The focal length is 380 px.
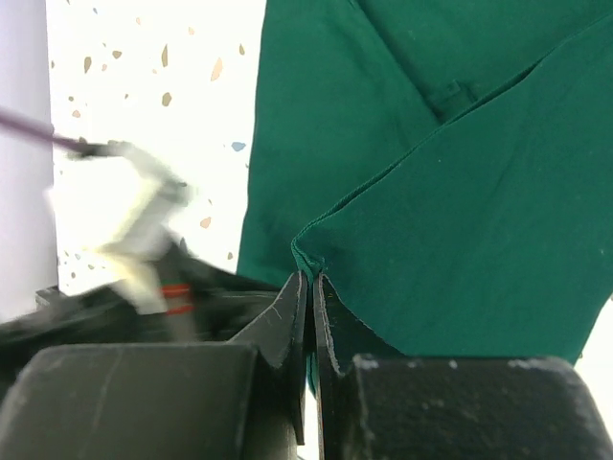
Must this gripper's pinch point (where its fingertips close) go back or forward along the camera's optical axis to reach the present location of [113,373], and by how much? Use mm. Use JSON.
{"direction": "back", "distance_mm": 117}

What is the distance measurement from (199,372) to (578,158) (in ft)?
1.00

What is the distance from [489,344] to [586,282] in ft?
0.28

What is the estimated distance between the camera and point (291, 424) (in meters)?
0.06

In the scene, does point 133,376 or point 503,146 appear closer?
point 133,376

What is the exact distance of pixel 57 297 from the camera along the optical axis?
0.65 meters

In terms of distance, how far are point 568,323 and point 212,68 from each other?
0.40 metres

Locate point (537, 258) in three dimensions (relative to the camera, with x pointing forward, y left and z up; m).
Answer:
(0.281, -0.168, -0.017)

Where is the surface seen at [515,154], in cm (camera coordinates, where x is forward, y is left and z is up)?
(26.1, -14.1, 5.7)

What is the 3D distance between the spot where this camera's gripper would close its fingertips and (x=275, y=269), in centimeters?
21.1

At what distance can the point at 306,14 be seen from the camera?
323mm

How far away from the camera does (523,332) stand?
0.961 feet

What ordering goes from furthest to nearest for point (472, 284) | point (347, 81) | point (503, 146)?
point (347, 81) > point (472, 284) > point (503, 146)

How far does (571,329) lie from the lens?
286 millimetres

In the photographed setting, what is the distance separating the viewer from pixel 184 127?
41.9cm

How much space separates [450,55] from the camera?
28.1 cm

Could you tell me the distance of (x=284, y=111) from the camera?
35.4 centimetres

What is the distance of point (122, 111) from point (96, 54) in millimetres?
76

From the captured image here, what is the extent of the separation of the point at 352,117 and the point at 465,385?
319mm

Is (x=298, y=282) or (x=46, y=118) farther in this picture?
(x=46, y=118)

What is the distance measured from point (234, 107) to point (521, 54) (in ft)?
0.84

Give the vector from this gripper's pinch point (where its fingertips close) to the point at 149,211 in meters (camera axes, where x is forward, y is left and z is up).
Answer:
(0.002, 0.065, 0.028)

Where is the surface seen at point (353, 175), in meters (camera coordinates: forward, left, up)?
(0.335, -0.035, 0.053)

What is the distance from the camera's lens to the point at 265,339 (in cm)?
8.2

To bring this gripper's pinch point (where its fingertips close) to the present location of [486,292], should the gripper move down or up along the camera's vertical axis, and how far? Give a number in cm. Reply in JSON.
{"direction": "down", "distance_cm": 2.6}

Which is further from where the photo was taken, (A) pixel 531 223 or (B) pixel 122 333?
(A) pixel 531 223

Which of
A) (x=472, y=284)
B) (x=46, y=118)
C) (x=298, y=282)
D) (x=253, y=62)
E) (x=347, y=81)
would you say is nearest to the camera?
(x=298, y=282)
